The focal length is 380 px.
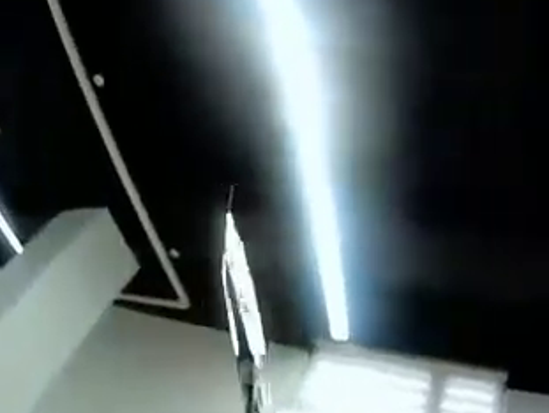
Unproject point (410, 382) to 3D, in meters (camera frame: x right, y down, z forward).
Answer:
(1.078, 1.304, 2.522)

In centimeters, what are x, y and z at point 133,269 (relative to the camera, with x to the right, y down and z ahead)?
(-126.8, 52.8, 315.9)

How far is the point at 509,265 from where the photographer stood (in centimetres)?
199.4

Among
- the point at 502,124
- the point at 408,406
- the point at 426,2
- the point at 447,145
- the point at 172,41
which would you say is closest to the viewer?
the point at 426,2

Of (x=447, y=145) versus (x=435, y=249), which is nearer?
(x=447, y=145)

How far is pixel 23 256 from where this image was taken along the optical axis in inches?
101.55

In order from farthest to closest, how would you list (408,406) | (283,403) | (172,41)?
(283,403) → (408,406) → (172,41)

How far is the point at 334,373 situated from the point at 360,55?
231.0 centimetres

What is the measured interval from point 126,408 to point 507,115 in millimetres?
3469

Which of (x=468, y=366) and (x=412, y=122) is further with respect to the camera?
(x=468, y=366)

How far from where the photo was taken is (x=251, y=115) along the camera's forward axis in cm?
215.9

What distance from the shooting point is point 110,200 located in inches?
115.59

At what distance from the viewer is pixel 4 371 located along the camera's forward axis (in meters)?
1.896

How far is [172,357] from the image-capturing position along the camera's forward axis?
3115 mm

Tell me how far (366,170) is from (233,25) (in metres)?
1.088

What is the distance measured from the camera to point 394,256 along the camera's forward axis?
7.614 ft

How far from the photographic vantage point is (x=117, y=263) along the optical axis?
117.76 inches

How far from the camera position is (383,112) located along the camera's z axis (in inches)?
73.21

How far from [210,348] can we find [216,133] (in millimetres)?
1923

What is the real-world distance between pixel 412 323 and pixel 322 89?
1.783 metres

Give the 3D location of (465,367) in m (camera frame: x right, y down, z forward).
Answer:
(1.552, 1.199, 2.502)

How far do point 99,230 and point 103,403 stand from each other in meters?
1.565

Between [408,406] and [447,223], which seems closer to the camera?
[447,223]
